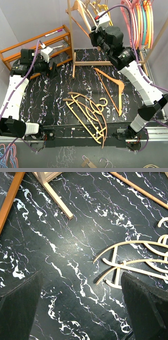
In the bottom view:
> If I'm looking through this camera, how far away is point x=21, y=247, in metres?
0.395 metres
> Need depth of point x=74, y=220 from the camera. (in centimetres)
42.0 centimetres
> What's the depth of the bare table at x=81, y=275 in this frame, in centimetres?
41.0 centimetres
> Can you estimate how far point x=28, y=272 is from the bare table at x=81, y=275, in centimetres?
15.2 centimetres
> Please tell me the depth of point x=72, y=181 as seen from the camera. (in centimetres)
42.9 centimetres
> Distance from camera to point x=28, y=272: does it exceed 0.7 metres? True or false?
False
